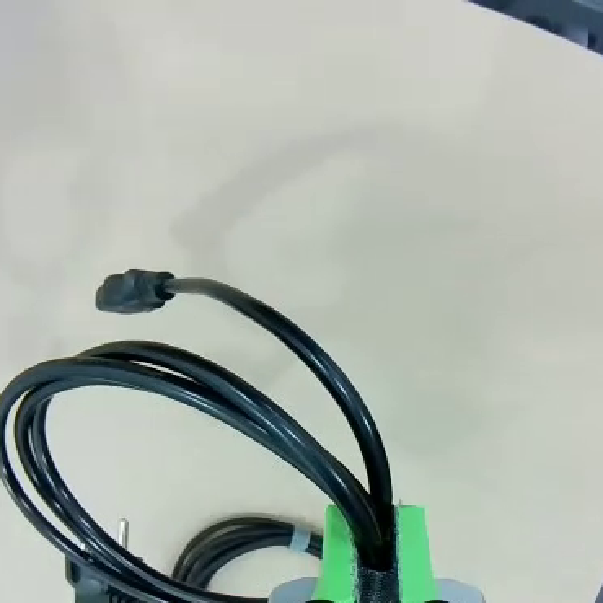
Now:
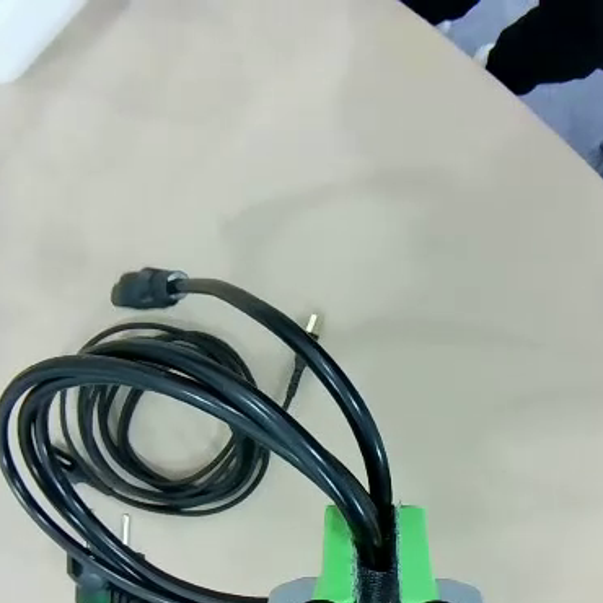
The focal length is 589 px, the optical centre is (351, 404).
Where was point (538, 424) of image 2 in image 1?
[198, 232]
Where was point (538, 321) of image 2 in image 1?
[135, 118]
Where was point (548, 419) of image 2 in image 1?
[208, 220]
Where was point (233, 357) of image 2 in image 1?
out of view
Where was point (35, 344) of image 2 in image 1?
out of view
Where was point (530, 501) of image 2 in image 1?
[243, 331]
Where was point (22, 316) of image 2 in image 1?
out of view
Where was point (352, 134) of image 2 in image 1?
out of view
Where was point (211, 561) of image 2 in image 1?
out of view
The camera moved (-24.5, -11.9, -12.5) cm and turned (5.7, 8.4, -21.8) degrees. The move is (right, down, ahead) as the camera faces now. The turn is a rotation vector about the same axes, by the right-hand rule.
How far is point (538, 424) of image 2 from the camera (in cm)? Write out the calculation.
Same point in image 1: (198, 232)
Lens distortion: too large to triangulate
Depth by eye ≈ 44.6 cm
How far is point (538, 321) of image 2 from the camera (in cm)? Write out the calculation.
Same point in image 1: (135, 118)
Lens distortion: too large to triangulate
Depth by eye ≈ 42.6 cm
